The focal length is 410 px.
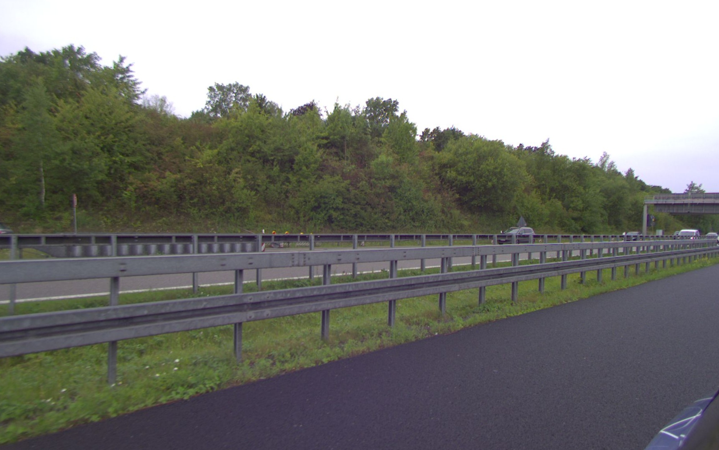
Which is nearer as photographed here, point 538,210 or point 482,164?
point 482,164

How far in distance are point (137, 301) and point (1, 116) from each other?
1426 inches

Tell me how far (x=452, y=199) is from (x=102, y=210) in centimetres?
3427

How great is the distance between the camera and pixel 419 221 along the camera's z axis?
4309 centimetres

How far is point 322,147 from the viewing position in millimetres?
38539

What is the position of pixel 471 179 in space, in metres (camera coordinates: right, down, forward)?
(13.36, -5.17, 49.99)

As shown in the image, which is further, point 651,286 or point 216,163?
point 216,163

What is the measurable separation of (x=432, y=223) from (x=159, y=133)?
26899 mm

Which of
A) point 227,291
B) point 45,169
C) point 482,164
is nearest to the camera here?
point 227,291

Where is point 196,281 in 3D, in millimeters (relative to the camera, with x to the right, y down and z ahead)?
(-3024, 1011, 7514)

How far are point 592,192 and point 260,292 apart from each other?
72334 mm

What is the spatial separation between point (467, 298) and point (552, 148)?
69.6 metres

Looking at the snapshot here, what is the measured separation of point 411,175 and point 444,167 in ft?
35.7

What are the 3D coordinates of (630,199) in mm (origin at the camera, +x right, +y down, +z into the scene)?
(50990, -4663, 80026)

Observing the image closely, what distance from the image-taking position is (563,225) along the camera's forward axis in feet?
210

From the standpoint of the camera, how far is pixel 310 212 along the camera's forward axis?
36.2 m

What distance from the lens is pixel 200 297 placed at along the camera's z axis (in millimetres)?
7411

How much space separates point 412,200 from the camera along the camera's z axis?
42139 mm

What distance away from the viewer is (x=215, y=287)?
8052 mm

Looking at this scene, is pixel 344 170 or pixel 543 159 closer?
pixel 344 170

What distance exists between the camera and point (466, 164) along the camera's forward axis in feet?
168

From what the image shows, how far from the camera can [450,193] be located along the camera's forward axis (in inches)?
1836

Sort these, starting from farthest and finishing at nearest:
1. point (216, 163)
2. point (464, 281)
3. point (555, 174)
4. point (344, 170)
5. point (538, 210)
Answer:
point (555, 174) → point (538, 210) → point (344, 170) → point (216, 163) → point (464, 281)
